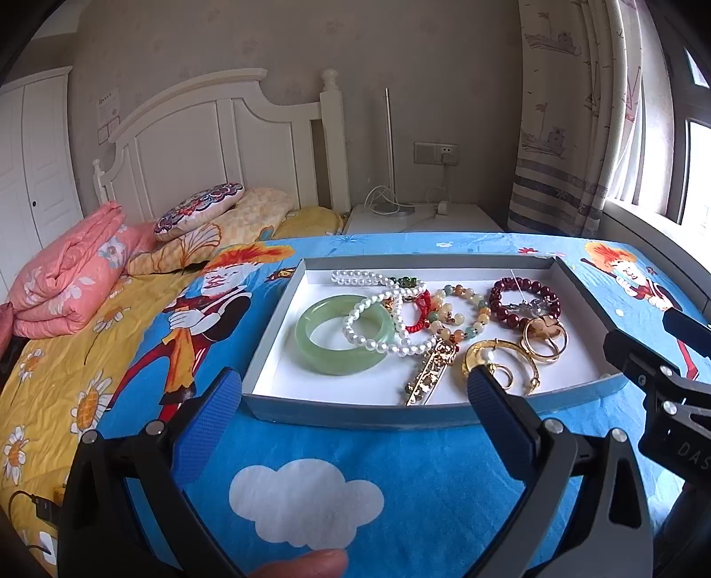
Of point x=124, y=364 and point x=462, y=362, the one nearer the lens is point x=462, y=362.
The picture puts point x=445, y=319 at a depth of 0.228 m.
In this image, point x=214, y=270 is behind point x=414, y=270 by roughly 0.074 m.
